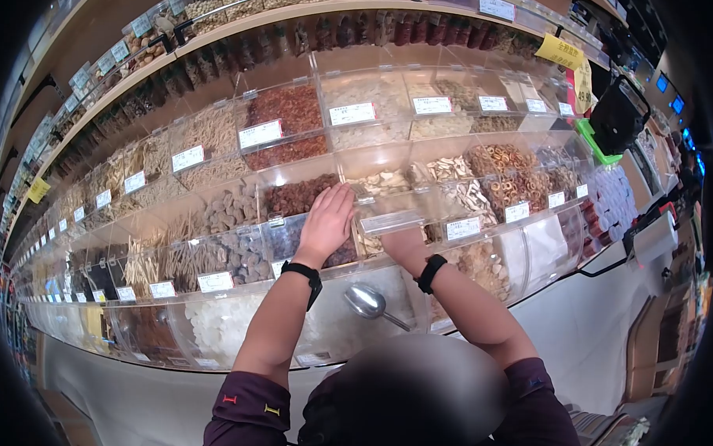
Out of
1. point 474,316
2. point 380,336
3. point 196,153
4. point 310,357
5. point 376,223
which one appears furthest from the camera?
point 380,336

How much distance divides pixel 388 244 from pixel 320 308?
445mm

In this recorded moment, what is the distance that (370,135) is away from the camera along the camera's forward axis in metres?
0.538

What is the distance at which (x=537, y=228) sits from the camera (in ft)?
2.639

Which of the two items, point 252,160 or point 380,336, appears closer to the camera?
point 252,160

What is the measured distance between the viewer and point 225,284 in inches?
18.43

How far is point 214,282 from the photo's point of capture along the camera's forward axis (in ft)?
1.529

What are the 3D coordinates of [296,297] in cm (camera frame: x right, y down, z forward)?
(-9.3, 11.6, 35.6)

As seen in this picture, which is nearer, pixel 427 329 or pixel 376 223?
pixel 376 223

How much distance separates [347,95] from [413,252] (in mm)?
443

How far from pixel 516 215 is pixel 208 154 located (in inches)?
30.75

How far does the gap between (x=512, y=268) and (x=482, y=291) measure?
57.1 cm

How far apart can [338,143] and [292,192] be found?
169 millimetres

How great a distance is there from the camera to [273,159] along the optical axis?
0.519 m

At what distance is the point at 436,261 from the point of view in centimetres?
38.4

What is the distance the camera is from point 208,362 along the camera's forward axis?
58.1 cm

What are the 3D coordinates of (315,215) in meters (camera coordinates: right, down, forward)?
(-0.077, -0.015, 0.452)

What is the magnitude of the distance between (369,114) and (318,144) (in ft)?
0.433

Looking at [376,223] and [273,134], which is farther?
[273,134]

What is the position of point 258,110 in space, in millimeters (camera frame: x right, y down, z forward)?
(-266, -303, 567)

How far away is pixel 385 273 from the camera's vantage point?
2.734 ft

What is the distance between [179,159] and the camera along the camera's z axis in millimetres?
436

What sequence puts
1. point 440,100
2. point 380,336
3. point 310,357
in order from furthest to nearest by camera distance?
point 380,336 > point 310,357 > point 440,100
